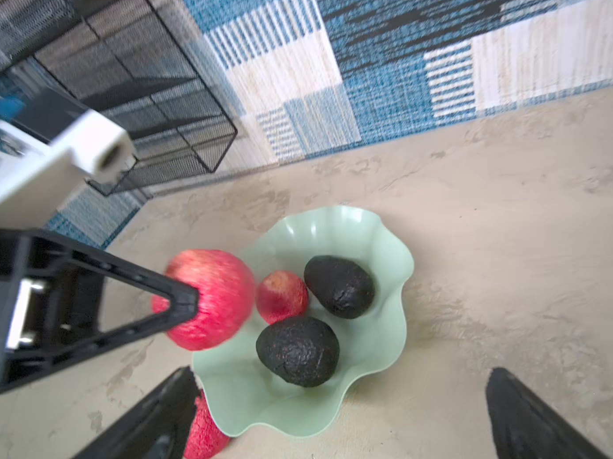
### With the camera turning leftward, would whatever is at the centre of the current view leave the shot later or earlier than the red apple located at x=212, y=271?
earlier

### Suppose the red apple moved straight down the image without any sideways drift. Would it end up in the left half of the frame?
yes

